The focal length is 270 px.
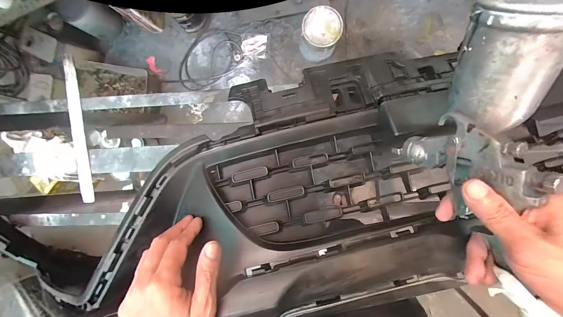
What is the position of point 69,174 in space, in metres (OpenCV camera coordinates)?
(-0.440, 0.033, 0.554)

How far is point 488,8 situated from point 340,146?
307 mm

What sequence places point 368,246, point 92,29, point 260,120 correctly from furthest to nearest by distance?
point 92,29
point 260,120
point 368,246

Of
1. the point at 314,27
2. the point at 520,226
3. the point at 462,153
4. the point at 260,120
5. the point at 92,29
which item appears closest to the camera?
the point at 520,226

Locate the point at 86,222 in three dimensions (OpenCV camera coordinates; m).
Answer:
(-0.395, 0.130, 0.540)

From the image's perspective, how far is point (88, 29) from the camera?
116.0cm

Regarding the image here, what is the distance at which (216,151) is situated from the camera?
340 mm

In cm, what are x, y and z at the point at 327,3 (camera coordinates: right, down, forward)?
(20.6, -69.9, 120.2)

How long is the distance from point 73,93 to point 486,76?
0.67 meters

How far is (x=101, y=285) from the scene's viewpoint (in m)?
0.32

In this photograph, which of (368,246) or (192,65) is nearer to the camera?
(368,246)

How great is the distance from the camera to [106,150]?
21.73 inches

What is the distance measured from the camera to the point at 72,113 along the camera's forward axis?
53.4cm

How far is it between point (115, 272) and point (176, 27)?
1.21 metres

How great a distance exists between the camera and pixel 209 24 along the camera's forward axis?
4.160 ft

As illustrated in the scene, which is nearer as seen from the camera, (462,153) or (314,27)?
(462,153)

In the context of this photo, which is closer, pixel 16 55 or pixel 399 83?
pixel 399 83

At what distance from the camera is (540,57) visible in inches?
8.08

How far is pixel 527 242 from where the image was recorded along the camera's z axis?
193mm

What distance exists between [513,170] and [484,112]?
0.06 m

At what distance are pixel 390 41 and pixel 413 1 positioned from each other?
0.19 m

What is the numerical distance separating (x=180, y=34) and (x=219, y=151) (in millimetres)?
1144

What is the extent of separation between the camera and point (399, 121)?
1.093ft
